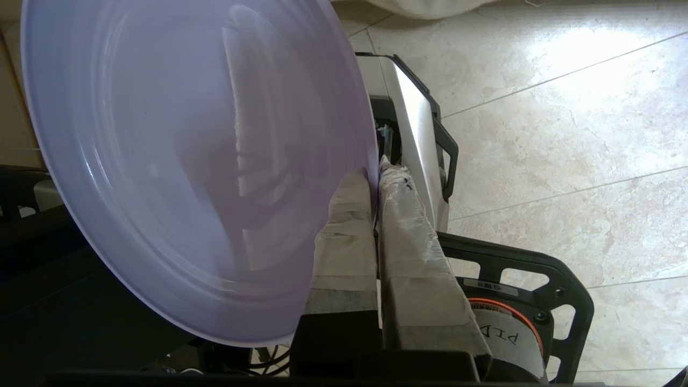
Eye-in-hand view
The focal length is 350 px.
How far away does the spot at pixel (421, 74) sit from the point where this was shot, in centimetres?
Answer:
It's 101.5 centimetres away.
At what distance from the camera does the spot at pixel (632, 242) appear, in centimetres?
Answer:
Roughly 100.1 centimetres.
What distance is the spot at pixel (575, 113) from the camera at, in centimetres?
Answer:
Its depth is about 92.5 centimetres.
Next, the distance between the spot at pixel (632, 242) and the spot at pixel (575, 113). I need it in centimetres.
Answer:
Roughly 42.8 centimetres.
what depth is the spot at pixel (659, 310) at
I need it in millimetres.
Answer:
Depth: 1052 millimetres.
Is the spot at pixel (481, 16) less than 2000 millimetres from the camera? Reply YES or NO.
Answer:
YES
